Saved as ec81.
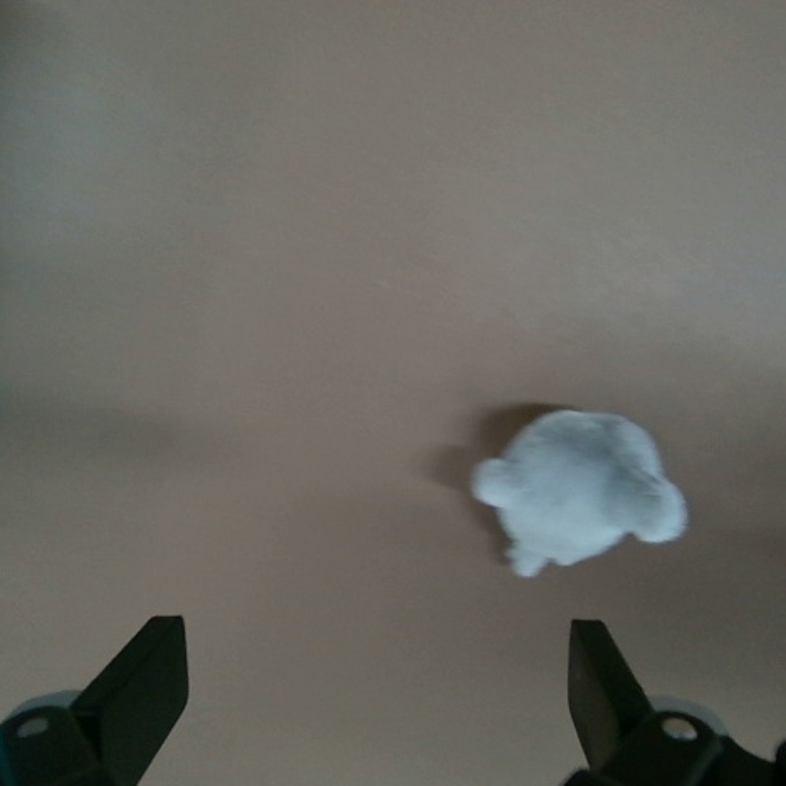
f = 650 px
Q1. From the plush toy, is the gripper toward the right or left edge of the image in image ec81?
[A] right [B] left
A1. B

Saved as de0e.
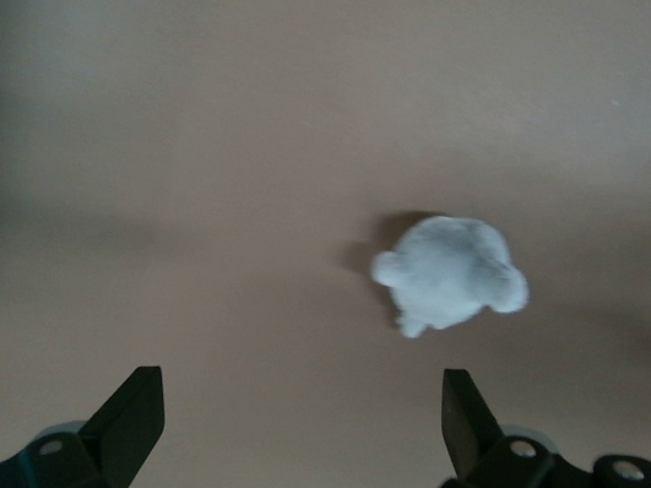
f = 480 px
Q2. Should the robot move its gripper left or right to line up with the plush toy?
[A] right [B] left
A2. A

